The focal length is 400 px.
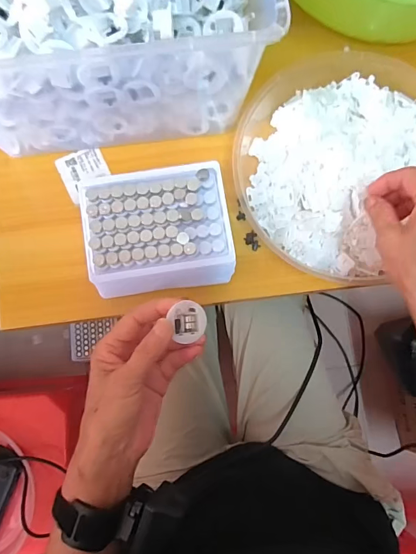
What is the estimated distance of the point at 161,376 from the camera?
321 millimetres

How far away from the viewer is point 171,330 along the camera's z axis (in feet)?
0.971

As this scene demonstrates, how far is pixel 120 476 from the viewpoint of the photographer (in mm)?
277

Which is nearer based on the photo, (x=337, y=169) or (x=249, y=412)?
(x=337, y=169)

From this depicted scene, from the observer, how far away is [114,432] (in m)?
0.268

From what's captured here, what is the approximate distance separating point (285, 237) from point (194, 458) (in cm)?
29.6

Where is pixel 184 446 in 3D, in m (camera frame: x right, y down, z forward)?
(-0.029, 0.213, 0.471)

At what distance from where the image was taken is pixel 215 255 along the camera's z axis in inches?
14.34

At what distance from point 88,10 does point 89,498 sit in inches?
14.40

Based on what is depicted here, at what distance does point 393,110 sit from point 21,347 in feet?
2.629

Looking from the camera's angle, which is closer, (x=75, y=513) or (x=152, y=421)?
(x=75, y=513)

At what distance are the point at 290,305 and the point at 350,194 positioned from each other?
0.481ft

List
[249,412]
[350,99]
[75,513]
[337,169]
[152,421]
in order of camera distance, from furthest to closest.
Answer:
[249,412] > [350,99] > [337,169] > [152,421] > [75,513]

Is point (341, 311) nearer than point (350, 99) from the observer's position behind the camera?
No

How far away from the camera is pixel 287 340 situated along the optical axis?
19.03 inches

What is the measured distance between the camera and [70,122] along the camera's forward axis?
0.401 metres

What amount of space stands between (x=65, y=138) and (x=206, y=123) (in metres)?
0.145

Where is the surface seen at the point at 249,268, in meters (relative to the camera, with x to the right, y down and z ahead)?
(0.043, -0.005, 0.420)

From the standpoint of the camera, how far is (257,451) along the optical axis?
432mm

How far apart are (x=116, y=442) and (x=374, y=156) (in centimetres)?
35.2

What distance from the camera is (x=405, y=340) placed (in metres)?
0.343

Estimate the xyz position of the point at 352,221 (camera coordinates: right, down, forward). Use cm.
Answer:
(14.0, -5.0, 39.9)

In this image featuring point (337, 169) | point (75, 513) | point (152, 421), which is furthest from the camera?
point (337, 169)
